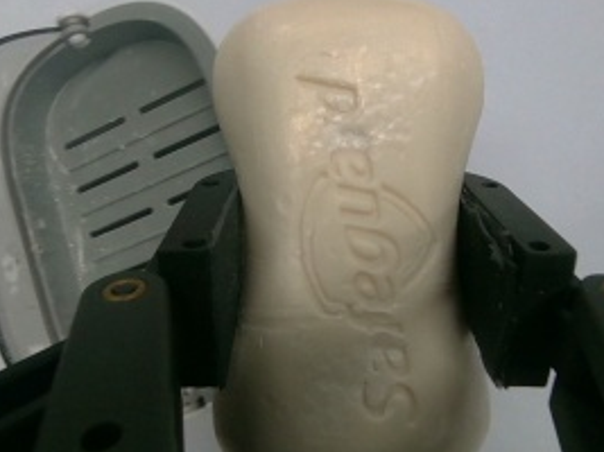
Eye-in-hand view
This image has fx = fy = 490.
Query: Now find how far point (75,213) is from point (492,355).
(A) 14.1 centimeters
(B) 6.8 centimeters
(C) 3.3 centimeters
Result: A
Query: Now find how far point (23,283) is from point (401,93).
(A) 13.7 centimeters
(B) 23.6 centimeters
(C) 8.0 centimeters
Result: A
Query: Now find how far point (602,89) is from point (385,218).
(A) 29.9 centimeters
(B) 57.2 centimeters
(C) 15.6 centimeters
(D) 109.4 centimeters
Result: C
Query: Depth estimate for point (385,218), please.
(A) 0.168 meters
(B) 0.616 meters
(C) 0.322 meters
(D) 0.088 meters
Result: D
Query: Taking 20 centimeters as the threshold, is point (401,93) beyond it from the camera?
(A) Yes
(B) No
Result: B
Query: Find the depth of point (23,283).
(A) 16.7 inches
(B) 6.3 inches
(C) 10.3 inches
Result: B
